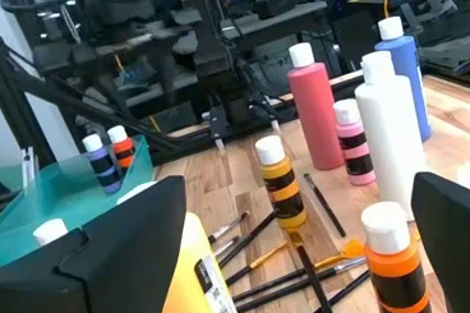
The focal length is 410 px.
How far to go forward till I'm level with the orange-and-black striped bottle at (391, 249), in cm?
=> 10.9 cm
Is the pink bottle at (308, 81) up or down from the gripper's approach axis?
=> down
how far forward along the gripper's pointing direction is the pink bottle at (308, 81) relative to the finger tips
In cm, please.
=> 40.0 cm
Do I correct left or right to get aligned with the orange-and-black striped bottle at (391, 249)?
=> right
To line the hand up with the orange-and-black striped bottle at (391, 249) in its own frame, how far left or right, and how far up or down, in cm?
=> right by 6.3 cm and down by 10.5 cm
